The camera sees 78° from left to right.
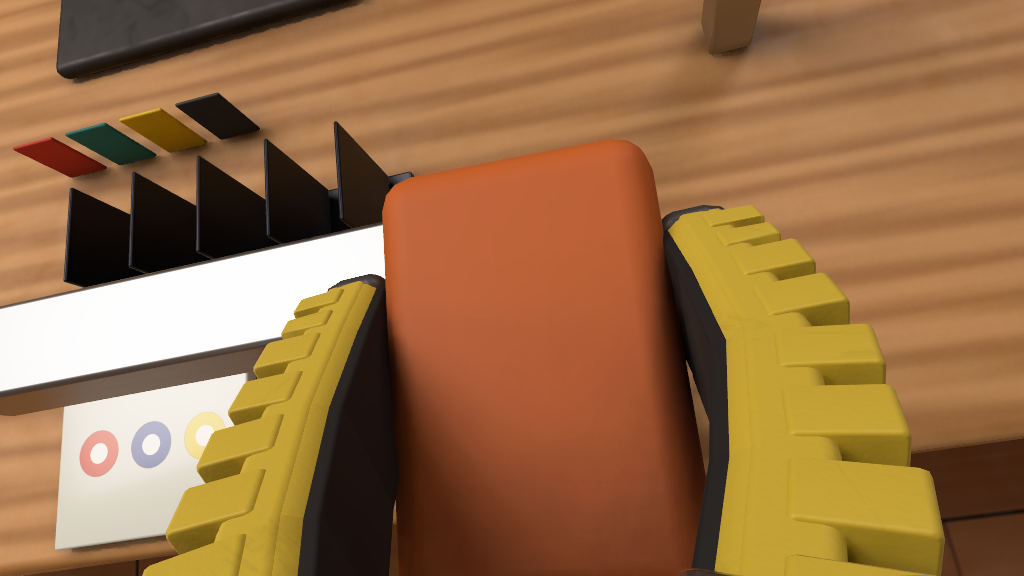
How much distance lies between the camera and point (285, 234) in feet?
1.36

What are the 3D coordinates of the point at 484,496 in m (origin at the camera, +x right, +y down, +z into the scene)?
(-0.005, 0.038, 0.115)

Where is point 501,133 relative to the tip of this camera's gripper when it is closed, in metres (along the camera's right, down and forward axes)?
(-0.013, -0.124, 0.344)

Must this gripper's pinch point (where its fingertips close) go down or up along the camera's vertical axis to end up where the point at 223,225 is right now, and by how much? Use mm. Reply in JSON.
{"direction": "up", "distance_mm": 48}

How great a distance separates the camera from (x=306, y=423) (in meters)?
0.10

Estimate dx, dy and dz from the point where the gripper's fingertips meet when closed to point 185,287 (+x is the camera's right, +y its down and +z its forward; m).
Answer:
(-0.101, -0.005, 0.046)

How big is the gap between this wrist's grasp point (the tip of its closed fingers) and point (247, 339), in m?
0.09

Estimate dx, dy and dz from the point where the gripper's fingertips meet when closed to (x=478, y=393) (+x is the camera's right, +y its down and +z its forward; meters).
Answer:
(-0.011, 0.016, -0.020)

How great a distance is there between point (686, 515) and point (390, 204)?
84 mm

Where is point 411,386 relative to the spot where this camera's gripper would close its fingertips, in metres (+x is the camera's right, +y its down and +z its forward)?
(-0.024, 0.015, -0.017)

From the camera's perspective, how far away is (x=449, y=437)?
119mm

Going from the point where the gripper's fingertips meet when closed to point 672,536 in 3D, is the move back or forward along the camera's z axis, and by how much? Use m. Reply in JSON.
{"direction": "back", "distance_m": 0.033}

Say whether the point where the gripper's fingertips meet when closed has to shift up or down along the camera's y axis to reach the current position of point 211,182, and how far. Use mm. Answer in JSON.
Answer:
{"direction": "up", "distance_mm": 77}

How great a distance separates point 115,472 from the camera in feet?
1.53

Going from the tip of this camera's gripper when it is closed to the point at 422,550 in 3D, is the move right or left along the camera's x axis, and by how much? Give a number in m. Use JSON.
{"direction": "left", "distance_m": 0.021}

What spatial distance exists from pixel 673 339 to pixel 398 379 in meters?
0.05

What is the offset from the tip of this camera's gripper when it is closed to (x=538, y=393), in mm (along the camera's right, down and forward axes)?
(1, 15, -23)

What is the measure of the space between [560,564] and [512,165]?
0.08 metres

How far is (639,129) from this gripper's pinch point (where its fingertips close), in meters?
0.35

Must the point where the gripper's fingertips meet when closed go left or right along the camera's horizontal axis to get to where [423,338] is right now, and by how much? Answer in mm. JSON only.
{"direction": "left", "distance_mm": 22}
